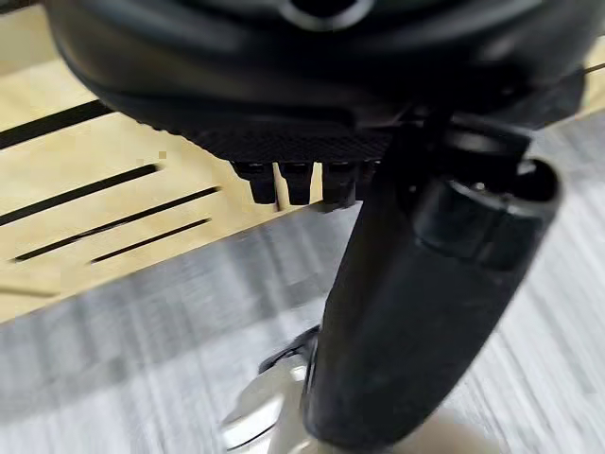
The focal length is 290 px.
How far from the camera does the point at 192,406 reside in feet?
1.942

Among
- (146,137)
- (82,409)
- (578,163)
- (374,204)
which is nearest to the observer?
(374,204)

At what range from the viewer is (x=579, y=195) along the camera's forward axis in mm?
783

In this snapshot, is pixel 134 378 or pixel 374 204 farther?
pixel 134 378

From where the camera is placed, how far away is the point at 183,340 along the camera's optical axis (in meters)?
0.620

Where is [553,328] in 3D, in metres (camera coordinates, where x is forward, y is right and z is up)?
(0.690, 0.564, -0.214)

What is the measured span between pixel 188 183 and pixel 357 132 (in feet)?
1.207

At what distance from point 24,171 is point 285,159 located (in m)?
0.304

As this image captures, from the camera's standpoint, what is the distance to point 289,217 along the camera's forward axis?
70.6cm

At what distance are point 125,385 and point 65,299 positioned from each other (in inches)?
8.94

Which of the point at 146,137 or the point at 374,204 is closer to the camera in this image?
the point at 374,204

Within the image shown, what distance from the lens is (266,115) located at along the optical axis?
0.054 meters

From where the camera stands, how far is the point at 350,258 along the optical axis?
2.84 inches

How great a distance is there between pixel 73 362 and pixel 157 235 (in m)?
0.365

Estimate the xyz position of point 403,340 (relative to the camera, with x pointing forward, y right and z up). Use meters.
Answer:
(0.067, 0.020, -0.024)

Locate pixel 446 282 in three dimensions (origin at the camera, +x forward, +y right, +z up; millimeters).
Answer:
(56, 25, -8)

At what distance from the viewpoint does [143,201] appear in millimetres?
375

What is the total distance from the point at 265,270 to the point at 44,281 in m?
0.386

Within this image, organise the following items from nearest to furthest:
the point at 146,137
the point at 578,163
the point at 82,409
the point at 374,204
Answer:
the point at 374,204 < the point at 146,137 < the point at 82,409 < the point at 578,163

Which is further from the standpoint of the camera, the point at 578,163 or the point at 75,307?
the point at 578,163

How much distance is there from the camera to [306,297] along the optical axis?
662mm

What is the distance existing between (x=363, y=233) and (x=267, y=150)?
0.107 ft

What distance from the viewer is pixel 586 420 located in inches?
25.41
